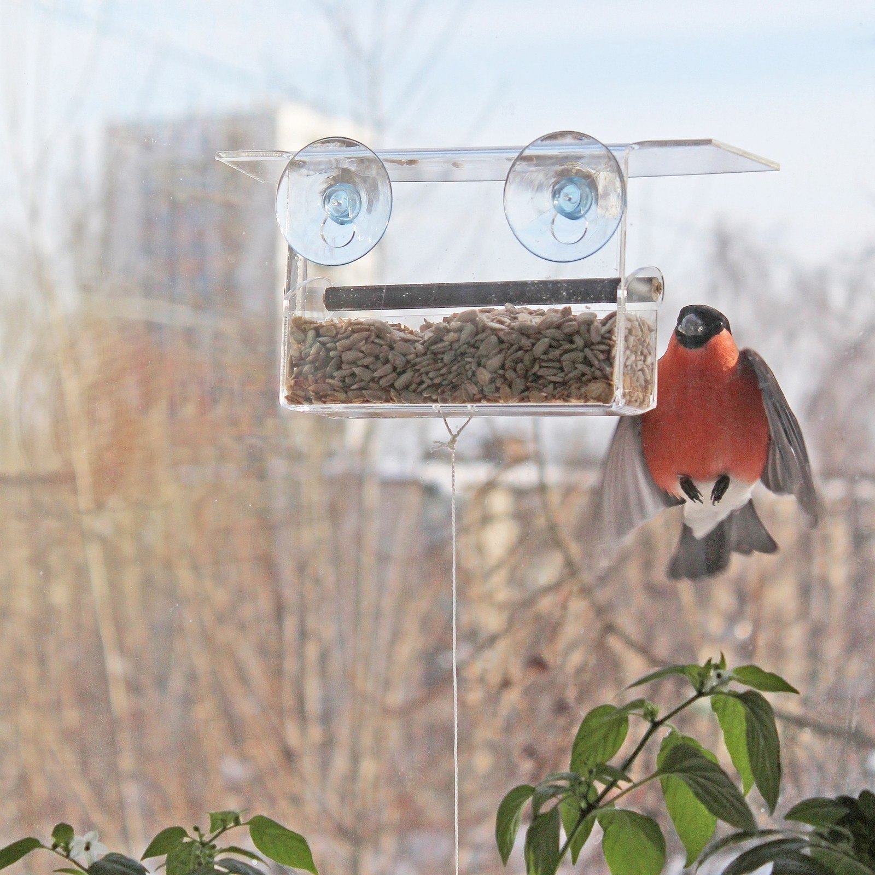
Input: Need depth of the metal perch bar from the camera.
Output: 736 mm
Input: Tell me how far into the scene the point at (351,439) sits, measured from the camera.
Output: 1008 mm
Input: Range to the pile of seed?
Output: 729 mm
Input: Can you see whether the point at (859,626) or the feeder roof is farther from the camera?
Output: the point at (859,626)
